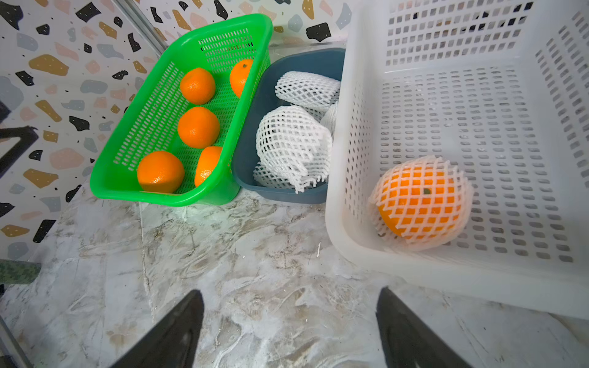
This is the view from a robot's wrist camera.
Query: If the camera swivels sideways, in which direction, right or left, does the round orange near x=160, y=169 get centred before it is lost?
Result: left
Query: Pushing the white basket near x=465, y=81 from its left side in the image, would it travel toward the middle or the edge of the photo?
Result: the edge
